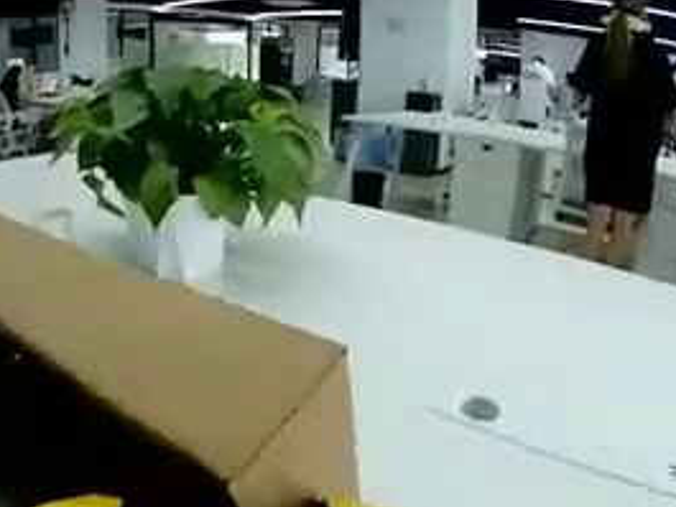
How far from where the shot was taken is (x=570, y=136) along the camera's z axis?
281.4 centimetres

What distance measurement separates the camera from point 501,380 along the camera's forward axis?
55.7cm

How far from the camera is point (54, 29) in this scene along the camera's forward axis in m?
5.316

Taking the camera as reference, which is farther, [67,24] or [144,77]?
[67,24]

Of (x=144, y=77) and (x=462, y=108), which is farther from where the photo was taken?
(x=462, y=108)

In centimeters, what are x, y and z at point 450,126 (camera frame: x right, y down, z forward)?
(74.5, -80.6, 337.5)

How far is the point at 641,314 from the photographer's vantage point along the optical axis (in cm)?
74.9

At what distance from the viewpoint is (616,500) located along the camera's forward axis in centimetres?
38.0

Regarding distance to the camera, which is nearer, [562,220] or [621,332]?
[621,332]

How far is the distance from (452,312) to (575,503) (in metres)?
0.361

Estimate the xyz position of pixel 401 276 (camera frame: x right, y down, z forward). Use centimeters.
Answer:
(9.8, 3.5, 82.5)

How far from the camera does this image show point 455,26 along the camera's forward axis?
532.3cm

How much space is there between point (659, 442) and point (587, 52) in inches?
102.37

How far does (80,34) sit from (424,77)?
12.367 ft

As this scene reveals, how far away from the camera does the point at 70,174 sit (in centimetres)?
136.8

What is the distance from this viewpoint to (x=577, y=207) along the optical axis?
2954mm

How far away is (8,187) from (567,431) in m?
1.336
